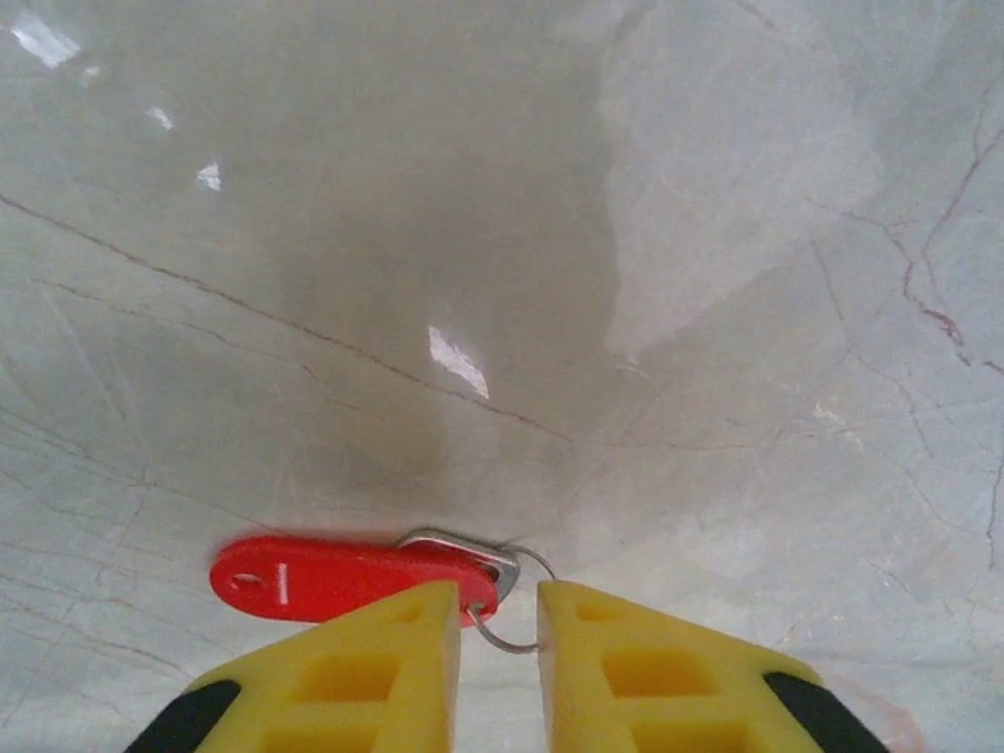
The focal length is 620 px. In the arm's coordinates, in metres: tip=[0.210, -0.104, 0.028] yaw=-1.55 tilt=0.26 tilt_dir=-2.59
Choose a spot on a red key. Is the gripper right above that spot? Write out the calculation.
Red key: at (338, 574)
Spot straight below the gripper: (485, 532)
Offset right in the image ≈ -0.025 m
Offset up in the image ≈ -0.004 m
Image right, in the arm's axes = (cos(yaw), sin(yaw)) = (cos(-1.55), sin(-1.55)) = (0.021, -1.000)
Image up, in the arm's axes = (-sin(yaw), cos(yaw)) = (1.000, 0.021)
Move = offset right × image right + offset up × image up = -0.025 × (0.021, -1.000) + (-0.004) × (1.000, 0.021) = (-0.005, 0.025) m
Goal = tip + move = (0.210, -0.104) + (-0.005, 0.025) = (0.205, -0.079) m
Length of the move = √((-0.005)² + 0.025²) = 0.025 m
Lined up (within 0.02 m)? 0.025 ≥ 0.02, so no
